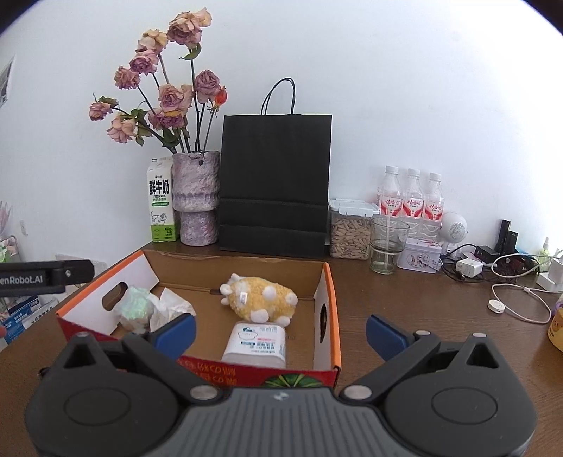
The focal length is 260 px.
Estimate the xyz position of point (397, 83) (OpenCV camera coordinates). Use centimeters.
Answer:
(30.0, -44.3, 52.2)

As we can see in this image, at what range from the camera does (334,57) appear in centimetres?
52.4

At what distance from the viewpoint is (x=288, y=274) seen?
417mm

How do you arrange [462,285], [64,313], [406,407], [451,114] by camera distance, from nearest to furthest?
[406,407] → [64,313] → [462,285] → [451,114]

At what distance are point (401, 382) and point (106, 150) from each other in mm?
1008

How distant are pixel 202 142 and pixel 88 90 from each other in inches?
24.72

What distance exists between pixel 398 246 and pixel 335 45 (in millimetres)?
538

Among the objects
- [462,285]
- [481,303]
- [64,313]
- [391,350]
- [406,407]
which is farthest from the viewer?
[462,285]

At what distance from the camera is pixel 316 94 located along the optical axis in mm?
571

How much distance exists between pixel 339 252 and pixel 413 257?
0.177m

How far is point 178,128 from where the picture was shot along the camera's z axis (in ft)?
1.688

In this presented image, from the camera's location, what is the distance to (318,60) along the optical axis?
0.535 meters

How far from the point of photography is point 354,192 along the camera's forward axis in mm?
650

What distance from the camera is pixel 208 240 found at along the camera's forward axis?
26.31 inches

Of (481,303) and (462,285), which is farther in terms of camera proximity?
(462,285)

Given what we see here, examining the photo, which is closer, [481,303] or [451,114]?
[481,303]

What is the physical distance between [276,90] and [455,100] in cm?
49.3

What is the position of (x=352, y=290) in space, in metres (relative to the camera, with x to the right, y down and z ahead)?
(0.130, 0.068, 0.472)

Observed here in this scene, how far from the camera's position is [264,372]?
0.661 feet

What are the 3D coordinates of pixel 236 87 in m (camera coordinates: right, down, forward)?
(-0.121, -0.447, 0.590)

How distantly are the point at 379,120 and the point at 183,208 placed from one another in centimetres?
54.4

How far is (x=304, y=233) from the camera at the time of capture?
1.942 feet

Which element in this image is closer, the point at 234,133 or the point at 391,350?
the point at 391,350
